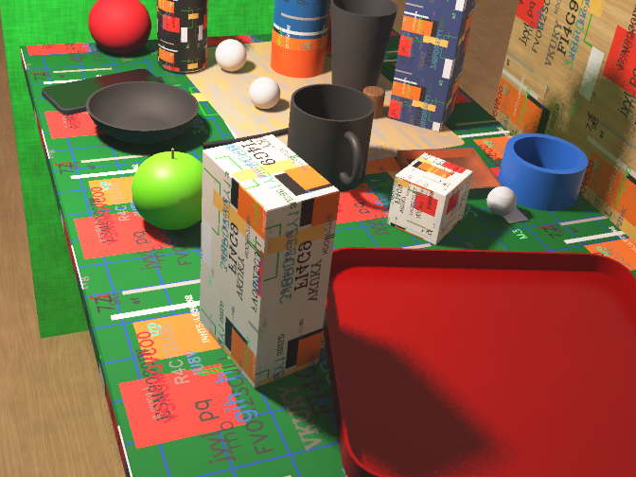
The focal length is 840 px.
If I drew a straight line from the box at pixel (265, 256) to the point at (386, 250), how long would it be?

0.237 metres

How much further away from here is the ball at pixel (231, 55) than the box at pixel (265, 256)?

0.535 metres

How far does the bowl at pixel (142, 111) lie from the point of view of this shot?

1.028 metres

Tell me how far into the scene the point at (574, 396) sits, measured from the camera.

0.696 metres

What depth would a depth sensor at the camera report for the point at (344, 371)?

0.695 metres

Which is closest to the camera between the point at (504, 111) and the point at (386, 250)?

the point at (386, 250)

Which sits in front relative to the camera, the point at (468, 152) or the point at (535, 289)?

the point at (535, 289)

